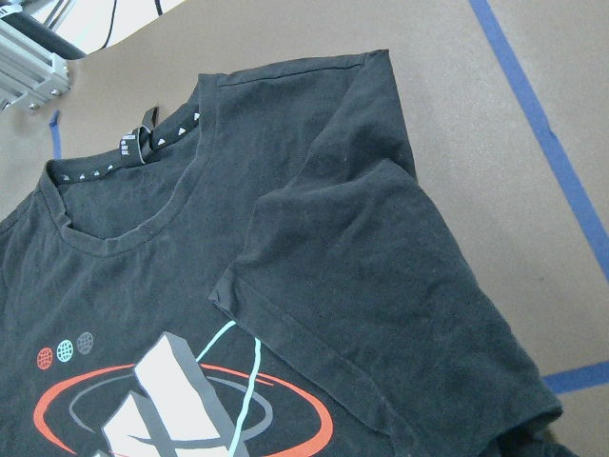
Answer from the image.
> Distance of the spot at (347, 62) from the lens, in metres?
0.321m
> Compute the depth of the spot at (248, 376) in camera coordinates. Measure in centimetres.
29.1cm
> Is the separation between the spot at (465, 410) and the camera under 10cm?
nope
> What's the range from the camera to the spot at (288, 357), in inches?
10.9in
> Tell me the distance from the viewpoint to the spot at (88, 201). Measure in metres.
0.400m
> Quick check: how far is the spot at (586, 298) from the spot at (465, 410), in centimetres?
8.9cm
